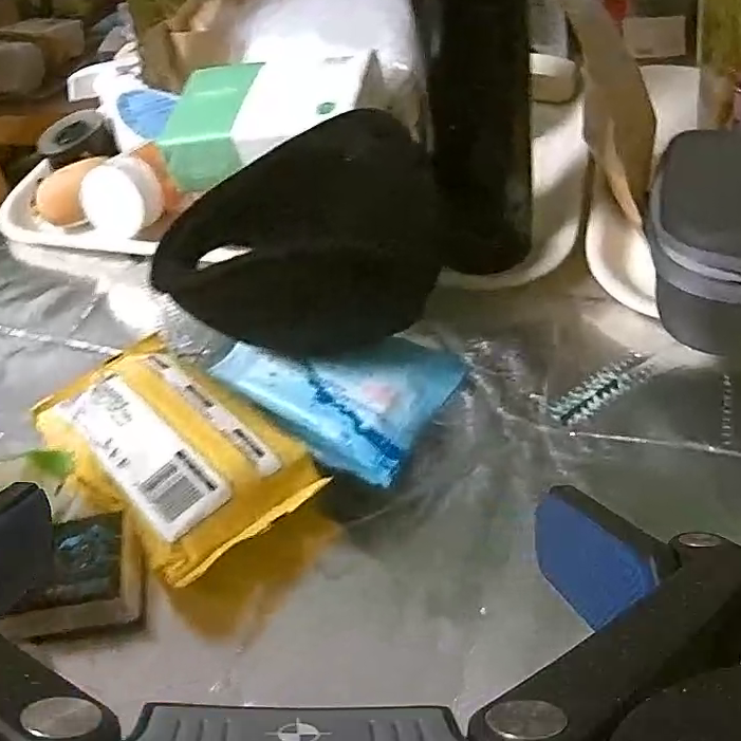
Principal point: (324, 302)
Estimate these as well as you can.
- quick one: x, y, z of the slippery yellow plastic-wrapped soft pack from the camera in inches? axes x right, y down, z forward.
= -2.4, 2.6, 14.0
